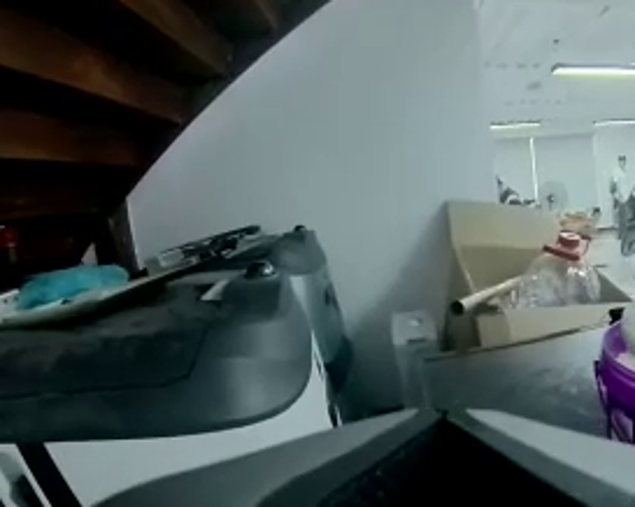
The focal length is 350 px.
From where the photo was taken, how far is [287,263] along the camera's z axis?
105.4 cm

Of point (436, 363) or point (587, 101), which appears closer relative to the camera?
point (436, 363)

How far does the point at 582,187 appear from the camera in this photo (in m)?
3.59

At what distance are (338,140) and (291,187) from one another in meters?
0.28

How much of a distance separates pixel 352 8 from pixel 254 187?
0.87 metres

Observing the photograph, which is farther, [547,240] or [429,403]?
[547,240]

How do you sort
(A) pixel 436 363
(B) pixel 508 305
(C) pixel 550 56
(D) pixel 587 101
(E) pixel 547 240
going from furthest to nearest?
(D) pixel 587 101, (C) pixel 550 56, (E) pixel 547 240, (B) pixel 508 305, (A) pixel 436 363

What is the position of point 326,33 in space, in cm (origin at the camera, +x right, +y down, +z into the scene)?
(-0.7, -91.8, 135.8)

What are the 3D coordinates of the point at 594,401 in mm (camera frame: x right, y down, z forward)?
(376, 224, 377)

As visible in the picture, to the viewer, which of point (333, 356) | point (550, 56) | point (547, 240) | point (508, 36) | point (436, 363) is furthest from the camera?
point (550, 56)

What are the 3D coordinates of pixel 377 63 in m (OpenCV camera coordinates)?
(0.217, -0.798, 1.357)

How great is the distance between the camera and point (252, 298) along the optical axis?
1.566 feet

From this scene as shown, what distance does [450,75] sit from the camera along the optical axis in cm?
133.1

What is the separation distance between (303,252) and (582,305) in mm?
835

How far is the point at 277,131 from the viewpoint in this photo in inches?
58.05

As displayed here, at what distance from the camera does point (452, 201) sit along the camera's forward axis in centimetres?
143.5

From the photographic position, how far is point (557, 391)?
0.43 metres

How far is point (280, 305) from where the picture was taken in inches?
18.84

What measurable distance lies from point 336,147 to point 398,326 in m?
0.77

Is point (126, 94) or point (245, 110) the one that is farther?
point (245, 110)

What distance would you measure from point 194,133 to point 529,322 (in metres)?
1.49

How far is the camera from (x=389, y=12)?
1304 millimetres

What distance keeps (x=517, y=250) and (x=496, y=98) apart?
2904mm
